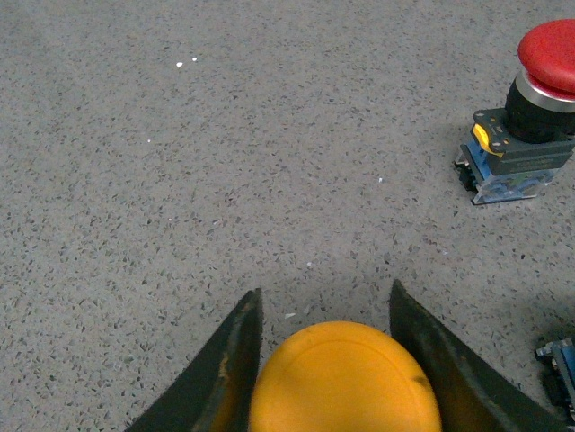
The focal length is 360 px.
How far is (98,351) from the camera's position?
153 mm

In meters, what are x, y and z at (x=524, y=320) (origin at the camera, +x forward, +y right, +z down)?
(0.150, 0.100, 0.042)

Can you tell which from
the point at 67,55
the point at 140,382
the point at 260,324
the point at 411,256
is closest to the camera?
the point at 260,324

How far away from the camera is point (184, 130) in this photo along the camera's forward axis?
0.224 metres

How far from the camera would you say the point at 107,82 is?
25.6 cm

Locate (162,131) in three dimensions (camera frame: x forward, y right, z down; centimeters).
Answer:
(22.4, -7.8, -5.6)

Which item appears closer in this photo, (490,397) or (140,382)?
(490,397)

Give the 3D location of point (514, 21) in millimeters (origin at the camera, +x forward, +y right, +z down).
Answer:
(266, 170, -150)

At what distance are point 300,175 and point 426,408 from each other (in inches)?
5.77

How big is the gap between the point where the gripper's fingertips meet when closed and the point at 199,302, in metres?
0.081

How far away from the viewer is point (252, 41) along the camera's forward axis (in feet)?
0.891

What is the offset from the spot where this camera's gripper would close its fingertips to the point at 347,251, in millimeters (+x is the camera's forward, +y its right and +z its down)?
(71, 19, -4)

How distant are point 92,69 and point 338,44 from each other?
0.183 m

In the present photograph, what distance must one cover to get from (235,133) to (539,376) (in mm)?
191

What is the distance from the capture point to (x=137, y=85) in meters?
0.252

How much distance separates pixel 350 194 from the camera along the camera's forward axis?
0.190 meters

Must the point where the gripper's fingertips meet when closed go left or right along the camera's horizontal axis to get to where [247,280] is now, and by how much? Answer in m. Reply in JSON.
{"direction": "left", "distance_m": 0.029}

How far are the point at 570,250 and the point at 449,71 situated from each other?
0.138m

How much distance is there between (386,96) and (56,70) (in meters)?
0.243

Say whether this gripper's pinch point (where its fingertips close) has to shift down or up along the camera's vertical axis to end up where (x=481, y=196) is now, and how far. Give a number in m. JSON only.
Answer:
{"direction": "up", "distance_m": 0.031}

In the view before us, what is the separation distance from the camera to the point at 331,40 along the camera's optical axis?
266mm

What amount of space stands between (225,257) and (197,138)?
8.6 cm

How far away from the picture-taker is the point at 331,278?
0.544 ft

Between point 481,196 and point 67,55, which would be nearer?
point 481,196

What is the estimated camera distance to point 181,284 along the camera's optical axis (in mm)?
168

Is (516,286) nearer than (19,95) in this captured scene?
Yes

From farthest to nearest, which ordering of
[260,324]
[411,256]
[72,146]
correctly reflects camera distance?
[72,146], [411,256], [260,324]
